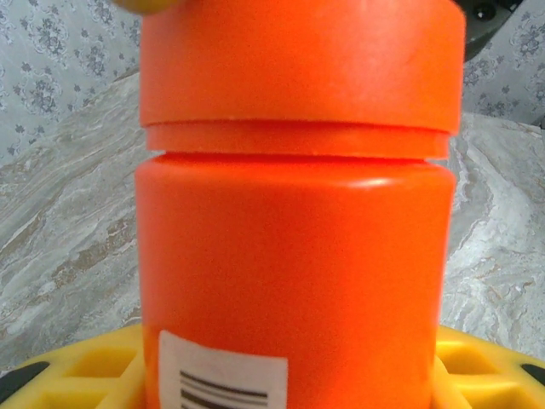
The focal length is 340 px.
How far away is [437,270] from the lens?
5.4cm

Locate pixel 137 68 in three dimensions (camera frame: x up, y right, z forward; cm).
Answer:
(25.5, -26.0, 62.0)

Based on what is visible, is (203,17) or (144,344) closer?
(203,17)

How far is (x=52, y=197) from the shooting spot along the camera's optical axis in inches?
16.40

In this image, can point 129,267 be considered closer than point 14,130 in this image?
Yes

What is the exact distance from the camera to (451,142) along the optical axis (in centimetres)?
49.4

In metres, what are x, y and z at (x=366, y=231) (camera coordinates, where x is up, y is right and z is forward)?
(-0.004, 0.012, 0.045)

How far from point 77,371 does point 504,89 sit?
0.695m

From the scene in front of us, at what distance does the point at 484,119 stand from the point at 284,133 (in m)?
0.604

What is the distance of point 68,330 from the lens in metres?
0.313

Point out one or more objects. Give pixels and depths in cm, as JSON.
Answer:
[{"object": "bottle", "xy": [294, 256], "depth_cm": 4.4}]

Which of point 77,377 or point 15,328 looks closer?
point 77,377

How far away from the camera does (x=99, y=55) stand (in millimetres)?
570

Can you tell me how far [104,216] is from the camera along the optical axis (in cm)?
39.9

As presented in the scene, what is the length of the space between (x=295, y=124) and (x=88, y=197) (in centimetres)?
44.3

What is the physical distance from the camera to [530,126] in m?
0.522

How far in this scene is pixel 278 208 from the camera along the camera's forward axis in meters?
0.043

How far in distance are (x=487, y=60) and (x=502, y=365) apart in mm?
628
